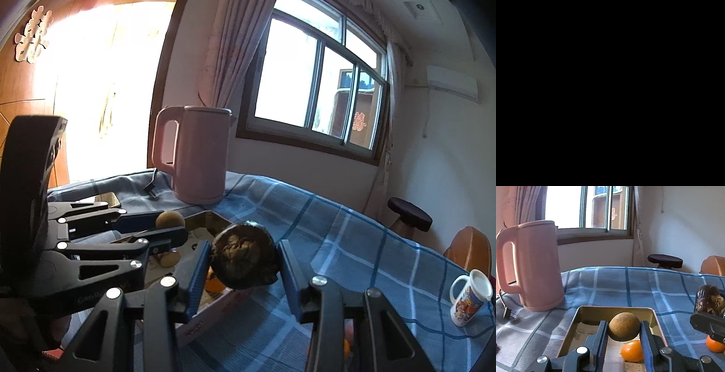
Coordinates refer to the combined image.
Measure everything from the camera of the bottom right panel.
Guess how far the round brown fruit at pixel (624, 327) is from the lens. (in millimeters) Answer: 103 mm
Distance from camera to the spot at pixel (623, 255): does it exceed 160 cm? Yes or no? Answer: yes
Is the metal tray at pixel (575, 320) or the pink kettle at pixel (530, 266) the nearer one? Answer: the metal tray
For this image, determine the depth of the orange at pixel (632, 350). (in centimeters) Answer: 17.5 cm
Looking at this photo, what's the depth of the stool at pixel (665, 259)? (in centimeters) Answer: 202.8 cm
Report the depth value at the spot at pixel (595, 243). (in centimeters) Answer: 161.5 cm
